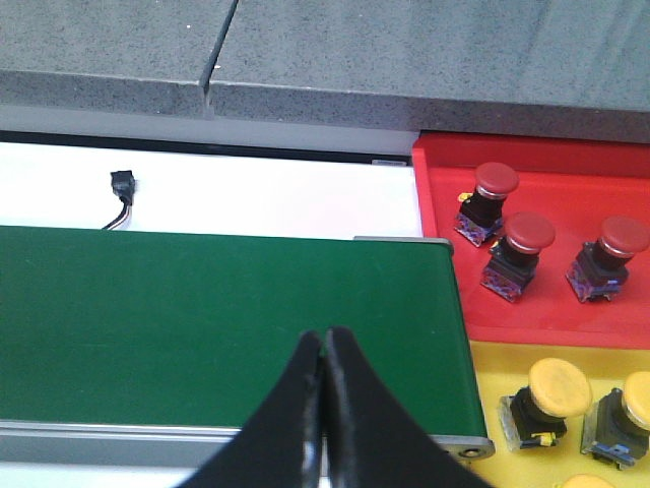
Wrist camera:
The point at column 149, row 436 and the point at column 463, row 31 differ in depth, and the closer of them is the point at column 149, row 436.
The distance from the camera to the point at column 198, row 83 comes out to 484 millimeters.
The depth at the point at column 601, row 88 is 503 millimeters.
